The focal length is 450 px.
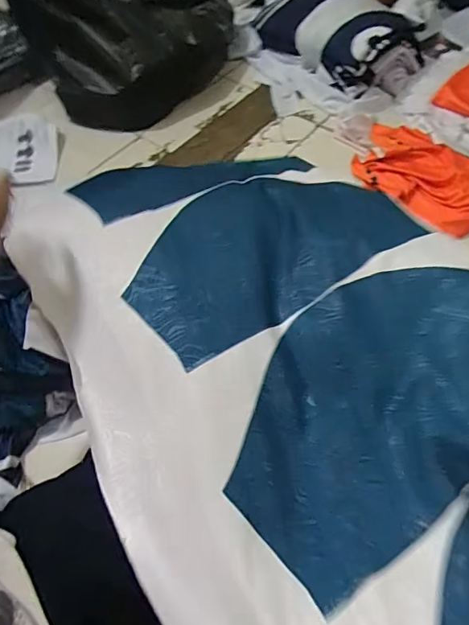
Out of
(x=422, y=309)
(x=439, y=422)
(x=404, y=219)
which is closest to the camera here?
(x=439, y=422)

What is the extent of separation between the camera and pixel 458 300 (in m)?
0.534

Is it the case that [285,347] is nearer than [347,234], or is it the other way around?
[285,347]

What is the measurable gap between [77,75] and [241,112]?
0.397 metres

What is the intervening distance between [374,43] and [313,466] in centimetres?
92.5

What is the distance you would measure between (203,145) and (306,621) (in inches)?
34.96

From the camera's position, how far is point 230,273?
2.061 feet

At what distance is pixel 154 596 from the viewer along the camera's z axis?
0.438 metres

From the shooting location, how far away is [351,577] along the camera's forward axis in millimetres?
444

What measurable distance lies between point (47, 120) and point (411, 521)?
41.91 inches

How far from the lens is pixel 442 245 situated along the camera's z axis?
587 millimetres

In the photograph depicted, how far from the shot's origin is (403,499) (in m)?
0.474

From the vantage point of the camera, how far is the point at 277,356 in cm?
56.3

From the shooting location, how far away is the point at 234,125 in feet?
3.496

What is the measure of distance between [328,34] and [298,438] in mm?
936

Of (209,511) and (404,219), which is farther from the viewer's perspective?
(404,219)

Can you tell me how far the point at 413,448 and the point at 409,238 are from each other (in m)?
0.278

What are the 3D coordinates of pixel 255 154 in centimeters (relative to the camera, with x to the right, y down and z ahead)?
(4.9, -36.7, 102.7)

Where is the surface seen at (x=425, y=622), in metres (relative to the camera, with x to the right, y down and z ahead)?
(0.165, 0.266, 0.402)

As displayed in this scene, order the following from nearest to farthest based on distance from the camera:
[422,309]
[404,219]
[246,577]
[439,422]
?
[246,577] → [439,422] → [422,309] → [404,219]

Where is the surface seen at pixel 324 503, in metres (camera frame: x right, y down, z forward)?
(0.094, 0.199, 0.483)

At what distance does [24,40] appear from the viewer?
3.754ft

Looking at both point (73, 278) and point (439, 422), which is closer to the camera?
point (439, 422)
